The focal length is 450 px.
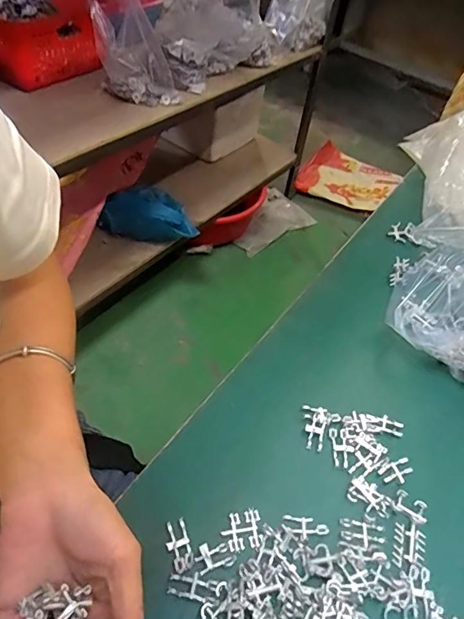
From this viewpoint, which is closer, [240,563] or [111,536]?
[111,536]

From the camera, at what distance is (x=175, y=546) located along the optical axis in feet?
1.03

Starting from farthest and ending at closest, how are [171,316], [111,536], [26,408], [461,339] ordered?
[171,316] → [461,339] → [26,408] → [111,536]

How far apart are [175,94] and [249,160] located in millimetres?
658

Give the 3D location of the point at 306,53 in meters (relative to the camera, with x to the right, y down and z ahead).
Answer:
(0.212, -0.731, 1.280)

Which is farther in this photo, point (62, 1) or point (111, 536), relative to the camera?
point (62, 1)

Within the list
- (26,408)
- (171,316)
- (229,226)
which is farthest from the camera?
(229,226)

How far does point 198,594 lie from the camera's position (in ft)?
0.97

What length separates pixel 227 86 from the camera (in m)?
1.11

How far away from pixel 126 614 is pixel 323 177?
188.4cm

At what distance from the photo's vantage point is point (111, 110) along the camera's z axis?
1.04 m

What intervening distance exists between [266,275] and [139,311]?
44.4 centimetres

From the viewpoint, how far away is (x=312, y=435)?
0.38m

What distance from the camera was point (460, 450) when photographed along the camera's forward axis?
0.41m

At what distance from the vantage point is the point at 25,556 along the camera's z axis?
253 millimetres

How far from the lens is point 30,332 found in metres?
0.33

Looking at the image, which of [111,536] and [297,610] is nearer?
[111,536]

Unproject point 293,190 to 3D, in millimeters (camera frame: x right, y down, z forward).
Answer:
(255, -494, 1860)

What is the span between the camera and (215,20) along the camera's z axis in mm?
1145

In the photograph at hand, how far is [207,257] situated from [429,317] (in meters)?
1.14

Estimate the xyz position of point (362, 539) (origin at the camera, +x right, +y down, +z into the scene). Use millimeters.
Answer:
(97, 171, 333)

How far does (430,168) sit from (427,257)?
0.20m

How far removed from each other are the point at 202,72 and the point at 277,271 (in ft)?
2.22
